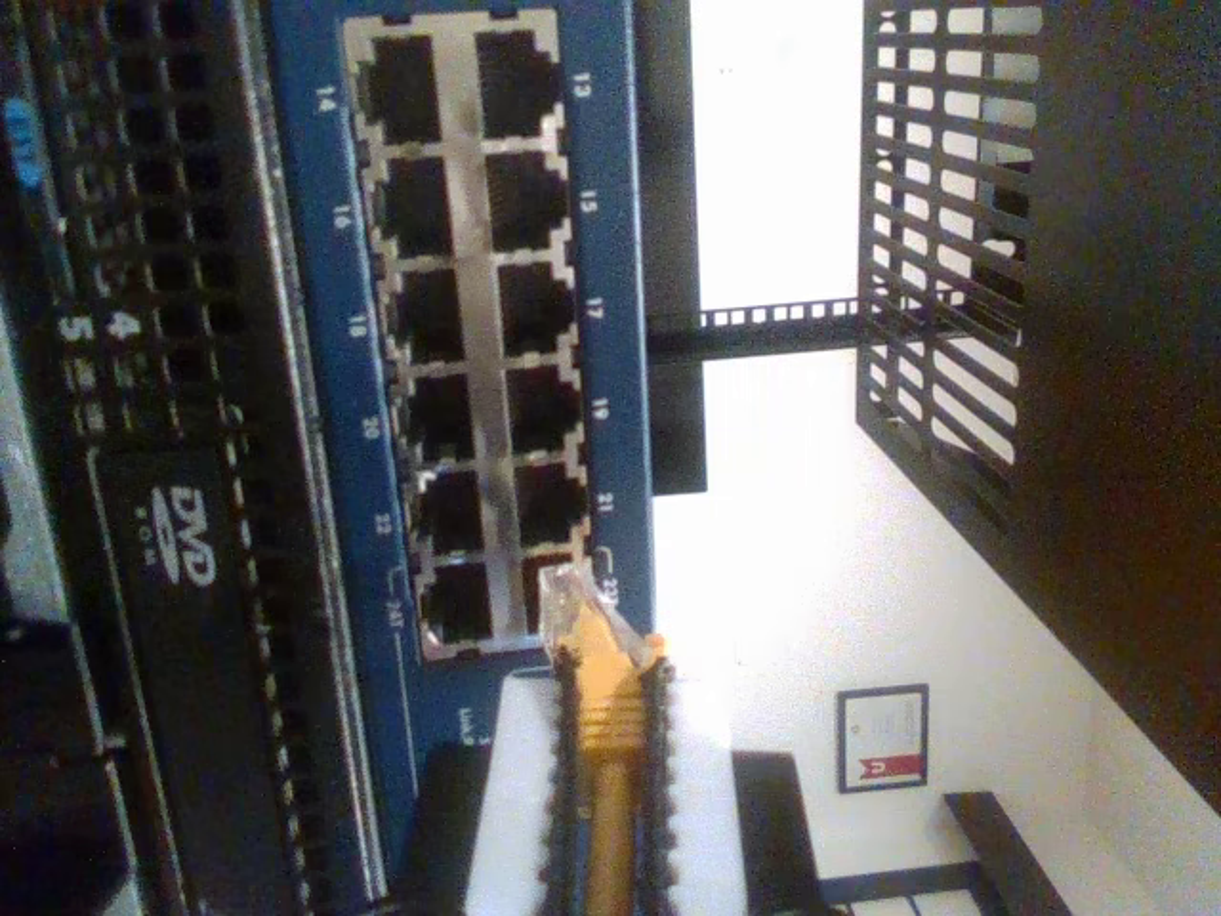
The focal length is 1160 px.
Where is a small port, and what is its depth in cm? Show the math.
Location: (537, 304)
Edges: (533, 266), (540, 351)
Span in the image = sqrt((540 - 533)^2 + (351 - 266)^2) = 85 px
True span: about 1.2 cm
Distance from the camera = focal length * true span / span in the image = 1160 * 1.2 / 85 = 16.4 cm
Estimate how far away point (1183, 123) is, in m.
0.292
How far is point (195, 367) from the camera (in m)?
0.142
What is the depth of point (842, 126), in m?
2.855
